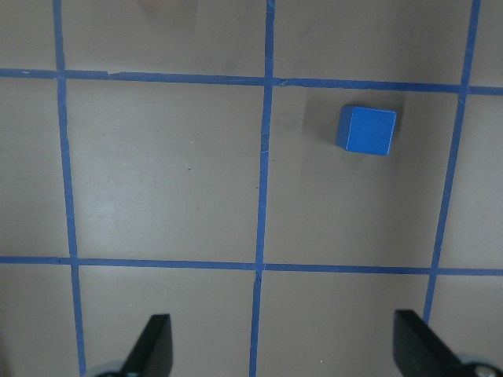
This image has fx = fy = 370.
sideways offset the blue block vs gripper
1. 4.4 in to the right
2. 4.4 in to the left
1
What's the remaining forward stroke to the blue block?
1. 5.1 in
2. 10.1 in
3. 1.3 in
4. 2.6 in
2
